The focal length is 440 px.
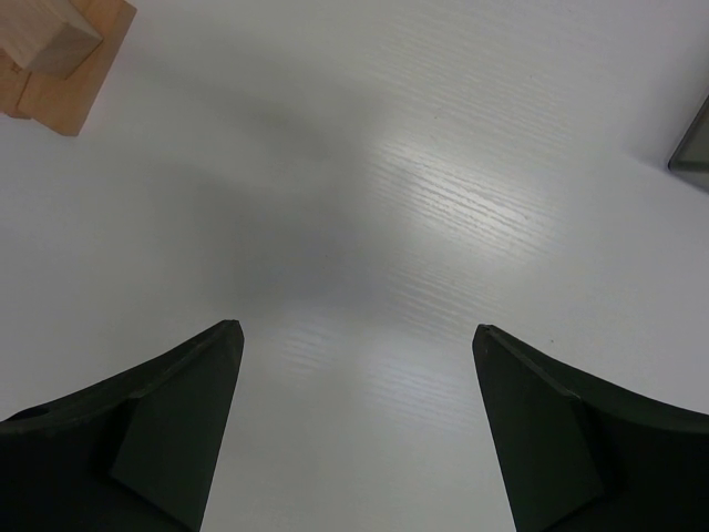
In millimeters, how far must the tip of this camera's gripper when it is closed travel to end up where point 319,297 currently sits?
114

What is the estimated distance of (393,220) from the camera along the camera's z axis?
0.819 ft

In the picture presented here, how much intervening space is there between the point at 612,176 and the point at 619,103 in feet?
0.13

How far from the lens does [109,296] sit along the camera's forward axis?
0.845 feet

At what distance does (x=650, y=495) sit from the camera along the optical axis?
0.199 ft

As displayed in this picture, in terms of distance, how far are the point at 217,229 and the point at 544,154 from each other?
7.45 inches

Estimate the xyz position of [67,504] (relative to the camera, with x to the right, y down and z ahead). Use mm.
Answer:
(-43, 34, 63)

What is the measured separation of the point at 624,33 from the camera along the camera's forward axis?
0.746 feet

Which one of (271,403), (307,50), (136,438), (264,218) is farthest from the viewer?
(271,403)

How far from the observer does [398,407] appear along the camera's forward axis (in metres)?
0.28

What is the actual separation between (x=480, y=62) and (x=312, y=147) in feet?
0.33

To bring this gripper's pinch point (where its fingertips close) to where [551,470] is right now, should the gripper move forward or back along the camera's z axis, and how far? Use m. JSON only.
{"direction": "back", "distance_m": 0.059}

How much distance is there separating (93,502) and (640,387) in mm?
310

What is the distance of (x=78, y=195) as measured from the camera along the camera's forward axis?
242 mm

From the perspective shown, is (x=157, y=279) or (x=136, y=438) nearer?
(x=136, y=438)

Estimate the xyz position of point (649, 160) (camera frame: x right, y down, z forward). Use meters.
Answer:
(0.162, -0.063, 0.244)

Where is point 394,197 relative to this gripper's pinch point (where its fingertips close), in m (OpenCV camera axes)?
(0.021, -0.063, 0.098)

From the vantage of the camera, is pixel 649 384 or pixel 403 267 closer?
pixel 403 267

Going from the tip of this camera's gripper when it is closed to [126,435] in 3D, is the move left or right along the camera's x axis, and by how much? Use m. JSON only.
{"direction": "left", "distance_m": 0.039}

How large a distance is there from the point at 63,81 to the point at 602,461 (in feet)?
0.89

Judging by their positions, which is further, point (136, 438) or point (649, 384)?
point (649, 384)

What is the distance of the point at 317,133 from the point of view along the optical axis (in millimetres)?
237

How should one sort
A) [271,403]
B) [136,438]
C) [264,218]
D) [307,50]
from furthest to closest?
[271,403]
[264,218]
[307,50]
[136,438]

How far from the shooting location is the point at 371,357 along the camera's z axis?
27.1cm

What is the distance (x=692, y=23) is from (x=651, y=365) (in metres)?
0.20

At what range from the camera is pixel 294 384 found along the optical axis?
0.901 feet

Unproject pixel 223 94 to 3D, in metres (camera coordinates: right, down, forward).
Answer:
(-0.074, -0.094, 0.231)
